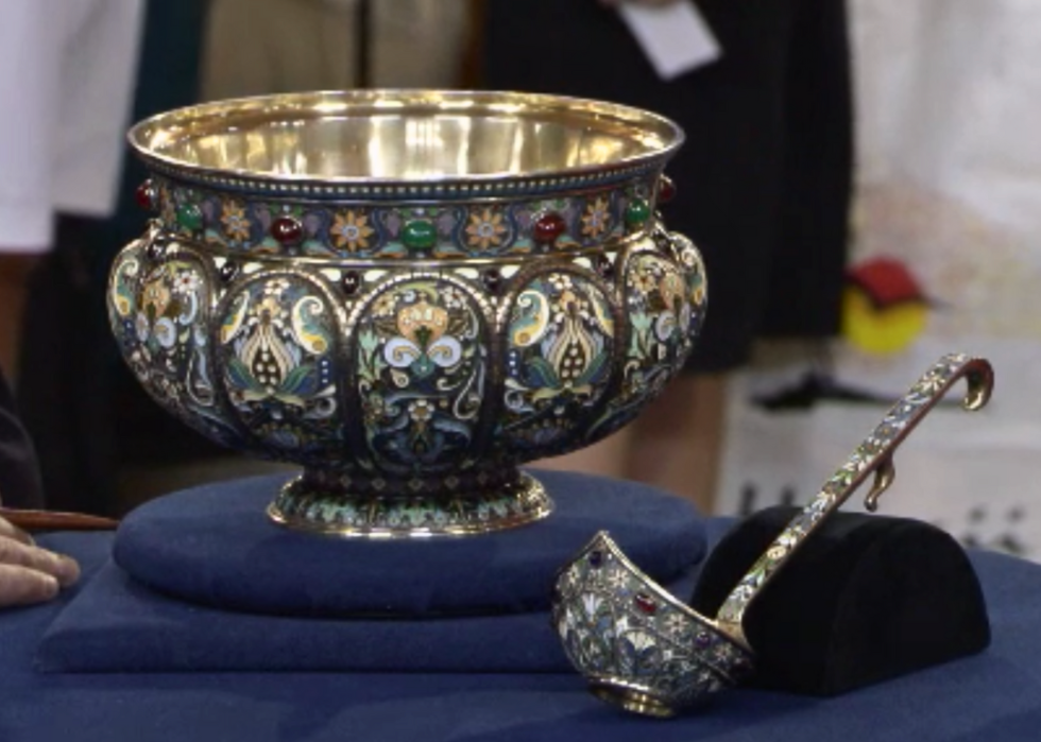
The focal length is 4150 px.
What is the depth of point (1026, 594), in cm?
226.2
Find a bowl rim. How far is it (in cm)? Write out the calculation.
Pixel: (394, 101)
Opposite edges: (126, 135), (679, 126)
Size in pixels = √((679 − 126)² + (135 − 126)²) = 553 px
Real size ≈ 30.7 cm
Depth = focal length × real size ÷ size in pixels = 4150 × 30.7 ÷ 553 = 230.4 cm
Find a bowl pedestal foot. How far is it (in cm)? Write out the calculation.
Pixel: (408, 504)
Opposite edges: (268, 508), (552, 504)
Size in pixels = √((552 − 268)² + (508 − 504)²) = 284 px
Real size ≈ 15.1 cm
Depth = focal length × real size ÷ size in pixels = 4150 × 15.1 ÷ 284 = 220.7 cm
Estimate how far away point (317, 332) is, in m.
2.097
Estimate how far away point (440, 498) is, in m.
2.203
